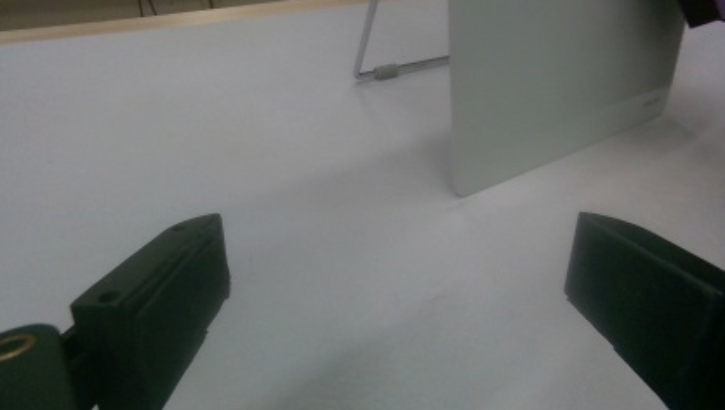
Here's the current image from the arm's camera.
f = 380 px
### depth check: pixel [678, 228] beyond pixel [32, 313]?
yes

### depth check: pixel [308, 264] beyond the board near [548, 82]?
no

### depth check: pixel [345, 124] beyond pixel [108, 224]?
yes

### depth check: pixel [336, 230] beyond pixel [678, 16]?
no

